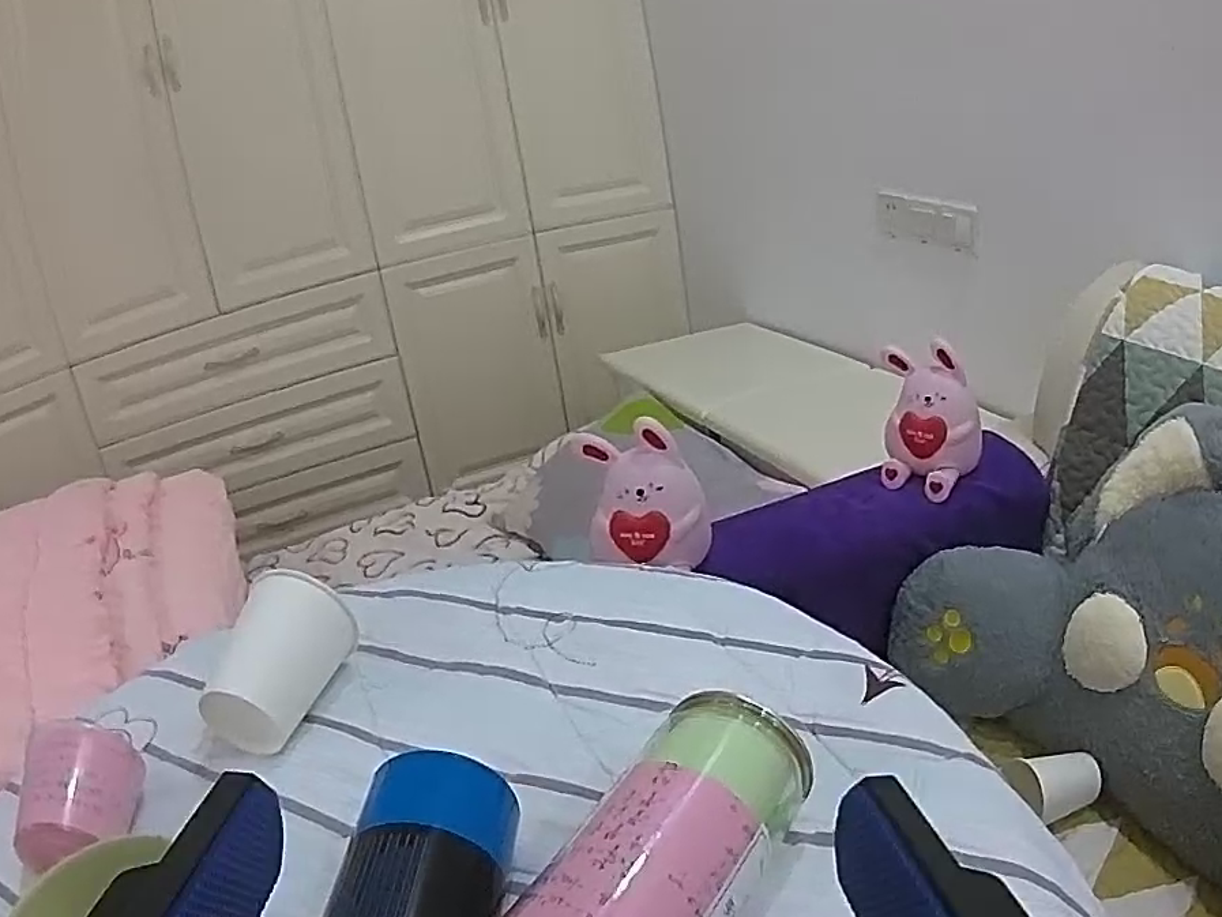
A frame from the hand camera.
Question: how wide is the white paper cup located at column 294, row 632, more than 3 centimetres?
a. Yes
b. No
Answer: a

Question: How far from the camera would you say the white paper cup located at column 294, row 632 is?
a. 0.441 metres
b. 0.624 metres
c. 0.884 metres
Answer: a

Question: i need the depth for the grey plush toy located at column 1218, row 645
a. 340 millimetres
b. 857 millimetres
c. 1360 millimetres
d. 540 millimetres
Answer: d

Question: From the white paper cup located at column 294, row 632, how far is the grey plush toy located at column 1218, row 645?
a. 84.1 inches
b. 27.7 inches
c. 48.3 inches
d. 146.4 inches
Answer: b

